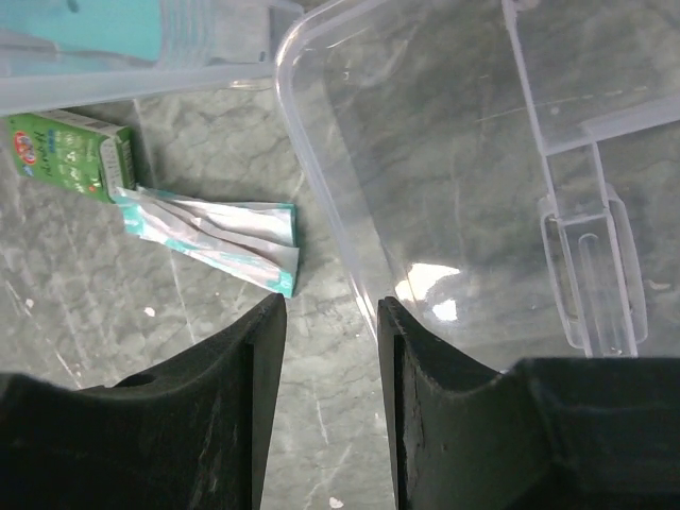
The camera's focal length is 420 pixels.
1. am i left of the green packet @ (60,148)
no
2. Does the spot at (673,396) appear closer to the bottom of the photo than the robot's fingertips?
Yes.
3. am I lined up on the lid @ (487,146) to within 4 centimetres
no
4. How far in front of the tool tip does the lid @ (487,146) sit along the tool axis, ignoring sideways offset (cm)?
Around 3.6 centimetres to go.
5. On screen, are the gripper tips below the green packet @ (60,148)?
Yes.
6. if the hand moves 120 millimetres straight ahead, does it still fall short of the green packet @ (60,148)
no
